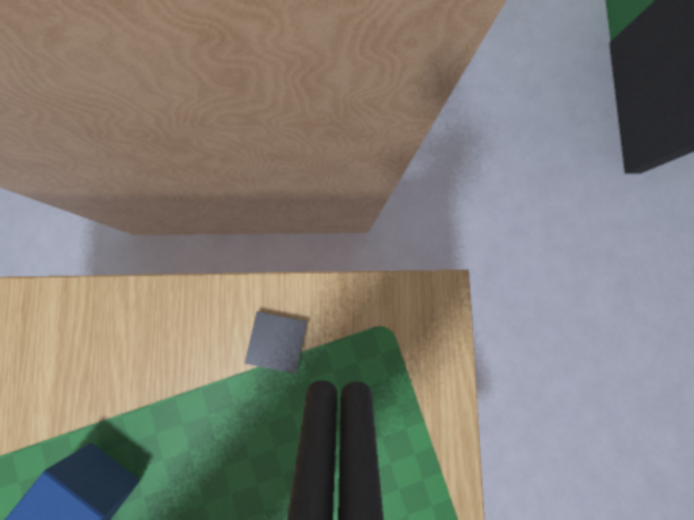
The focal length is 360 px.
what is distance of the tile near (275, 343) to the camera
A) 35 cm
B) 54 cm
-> A)
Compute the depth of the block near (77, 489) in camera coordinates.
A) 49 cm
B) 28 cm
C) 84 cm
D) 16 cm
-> B)
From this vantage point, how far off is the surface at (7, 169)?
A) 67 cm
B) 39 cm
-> A)
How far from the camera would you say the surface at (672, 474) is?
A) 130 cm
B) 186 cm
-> A)
